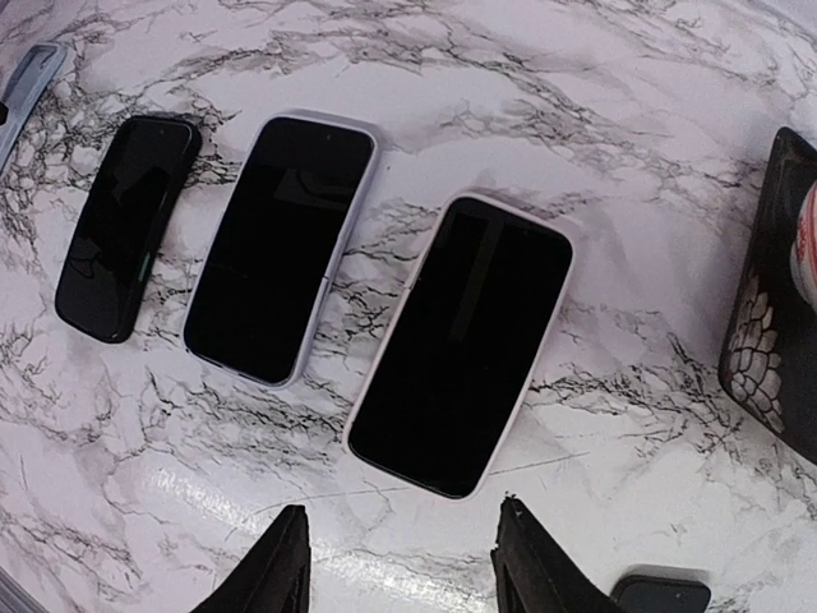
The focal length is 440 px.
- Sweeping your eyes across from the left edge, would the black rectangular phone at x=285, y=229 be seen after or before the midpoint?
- before
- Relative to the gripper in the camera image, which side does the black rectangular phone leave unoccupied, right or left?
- right
